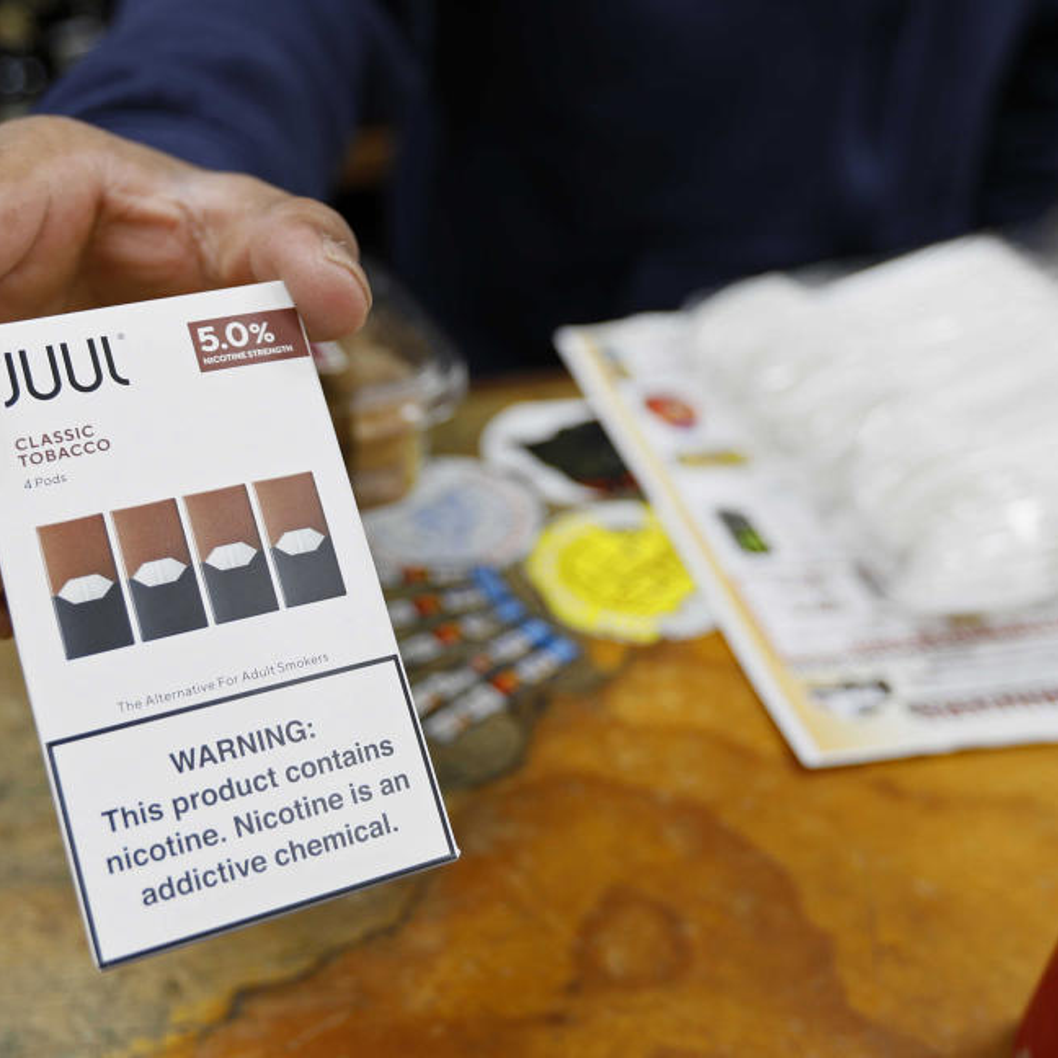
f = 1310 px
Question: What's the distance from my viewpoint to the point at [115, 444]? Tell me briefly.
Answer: Depth: 20.4 centimeters.

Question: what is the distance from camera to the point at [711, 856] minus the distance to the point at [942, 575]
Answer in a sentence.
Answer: Depth difference is -4.0 centimeters.

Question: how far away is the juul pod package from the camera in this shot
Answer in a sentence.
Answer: Its depth is about 20.2 centimeters.

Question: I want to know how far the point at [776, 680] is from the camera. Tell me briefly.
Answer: 29.7 centimeters or so.

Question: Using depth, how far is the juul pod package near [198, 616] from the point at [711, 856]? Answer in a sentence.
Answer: I'd say 12.3 centimeters.

